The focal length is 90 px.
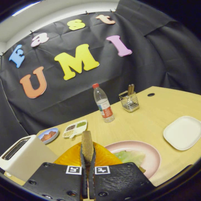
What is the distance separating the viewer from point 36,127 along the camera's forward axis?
0.754 metres

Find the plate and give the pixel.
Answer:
(152, 156)

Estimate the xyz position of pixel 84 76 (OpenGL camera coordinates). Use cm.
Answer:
(-13.8, 25.0, -77.6)

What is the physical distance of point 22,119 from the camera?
68.2 cm

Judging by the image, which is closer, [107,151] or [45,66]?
[107,151]

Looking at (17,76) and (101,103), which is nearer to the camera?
(101,103)

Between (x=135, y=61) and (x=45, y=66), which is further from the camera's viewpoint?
(x=135, y=61)

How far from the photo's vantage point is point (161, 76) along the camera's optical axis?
808mm

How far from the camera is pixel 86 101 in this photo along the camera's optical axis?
80.6cm

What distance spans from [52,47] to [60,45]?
0.284 feet

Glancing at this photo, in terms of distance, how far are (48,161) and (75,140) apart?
0.728 ft

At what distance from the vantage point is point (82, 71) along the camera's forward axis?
2.519 ft

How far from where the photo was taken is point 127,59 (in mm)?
784

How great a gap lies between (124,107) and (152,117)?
19.9 centimetres

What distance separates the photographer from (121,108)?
55.6 cm

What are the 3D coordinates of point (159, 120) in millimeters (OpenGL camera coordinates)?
(250, -94, -309)

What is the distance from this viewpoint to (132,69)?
80.7 cm

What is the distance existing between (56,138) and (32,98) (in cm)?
55.1
